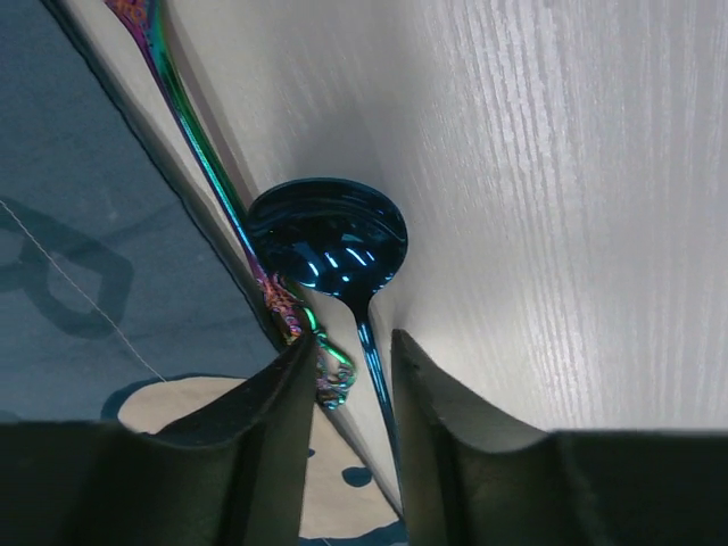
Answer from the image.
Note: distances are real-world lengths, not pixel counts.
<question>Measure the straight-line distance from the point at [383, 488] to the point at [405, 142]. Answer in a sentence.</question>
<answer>That's roughly 16.5 centimetres.</answer>
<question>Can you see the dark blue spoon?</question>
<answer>yes</answer>
